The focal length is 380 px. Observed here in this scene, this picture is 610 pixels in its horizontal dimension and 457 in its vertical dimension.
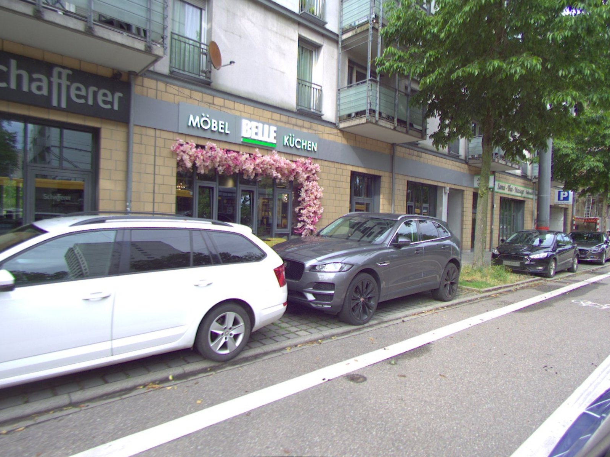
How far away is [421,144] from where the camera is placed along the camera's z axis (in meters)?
15.8

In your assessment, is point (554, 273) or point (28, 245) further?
point (554, 273)

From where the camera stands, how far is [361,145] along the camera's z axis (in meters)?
13.1

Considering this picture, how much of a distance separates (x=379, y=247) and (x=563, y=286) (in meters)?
7.19

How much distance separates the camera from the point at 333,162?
1214 centimetres

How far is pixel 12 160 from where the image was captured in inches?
548

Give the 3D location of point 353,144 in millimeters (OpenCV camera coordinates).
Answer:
(1602, -2708, 12720)

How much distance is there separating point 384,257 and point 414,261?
0.93 m

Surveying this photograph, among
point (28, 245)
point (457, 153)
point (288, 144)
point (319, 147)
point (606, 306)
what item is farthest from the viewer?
point (457, 153)

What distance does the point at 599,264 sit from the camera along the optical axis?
16673 mm

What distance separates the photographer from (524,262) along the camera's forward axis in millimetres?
12073

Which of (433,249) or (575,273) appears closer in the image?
(433,249)

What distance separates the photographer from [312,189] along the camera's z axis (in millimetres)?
11497

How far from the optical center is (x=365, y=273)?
565cm

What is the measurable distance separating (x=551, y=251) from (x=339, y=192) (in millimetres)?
6765

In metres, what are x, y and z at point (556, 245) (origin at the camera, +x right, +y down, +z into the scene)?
(8.23, 0.53, 12.70)

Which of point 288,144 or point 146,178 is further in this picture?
point 288,144

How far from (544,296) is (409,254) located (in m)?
4.26

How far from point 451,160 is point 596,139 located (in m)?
12.0

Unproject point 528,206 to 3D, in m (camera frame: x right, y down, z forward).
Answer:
(14.00, -1.32, 24.21)

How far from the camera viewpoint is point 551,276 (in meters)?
12.2

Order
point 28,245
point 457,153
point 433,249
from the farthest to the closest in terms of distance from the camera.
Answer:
1. point 457,153
2. point 433,249
3. point 28,245

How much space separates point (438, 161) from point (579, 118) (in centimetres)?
622
